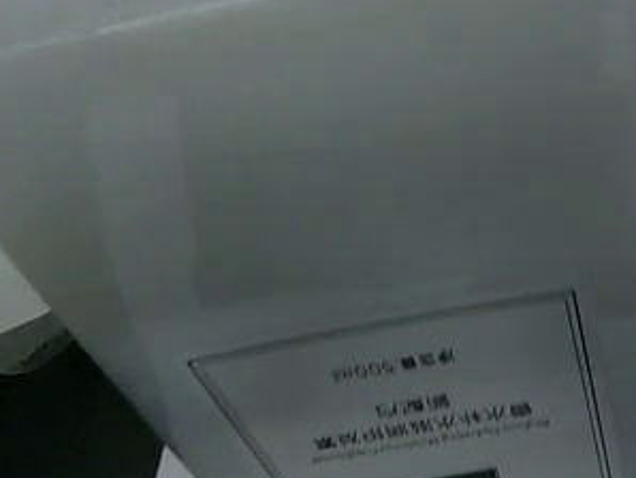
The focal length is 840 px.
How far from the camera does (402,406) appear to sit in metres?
0.104

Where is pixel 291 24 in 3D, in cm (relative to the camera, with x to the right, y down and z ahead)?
(-0.2, -1.8, 6.9)

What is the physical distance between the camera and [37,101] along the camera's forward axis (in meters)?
0.075

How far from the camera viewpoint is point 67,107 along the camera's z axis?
0.247ft

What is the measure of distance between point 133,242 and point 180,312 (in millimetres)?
11

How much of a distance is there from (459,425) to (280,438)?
2.3 cm

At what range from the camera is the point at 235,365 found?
0.100 m

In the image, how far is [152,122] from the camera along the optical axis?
0.249 feet

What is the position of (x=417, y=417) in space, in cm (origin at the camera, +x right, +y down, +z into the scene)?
(1.3, 2.2, 10.6)

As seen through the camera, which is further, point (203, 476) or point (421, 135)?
point (203, 476)

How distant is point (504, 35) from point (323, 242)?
0.029 m

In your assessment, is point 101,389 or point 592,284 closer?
point 592,284

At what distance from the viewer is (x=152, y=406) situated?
0.107 meters

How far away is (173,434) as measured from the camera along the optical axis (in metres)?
0.111

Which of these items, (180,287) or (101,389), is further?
(101,389)

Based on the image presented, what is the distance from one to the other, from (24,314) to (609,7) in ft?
0.468

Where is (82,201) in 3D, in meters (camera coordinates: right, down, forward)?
(-0.022, -0.004, 0.083)

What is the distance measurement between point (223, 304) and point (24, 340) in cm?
2.9

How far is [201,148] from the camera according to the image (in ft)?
0.254

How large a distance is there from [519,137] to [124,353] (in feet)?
0.170

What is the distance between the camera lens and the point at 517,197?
80 mm
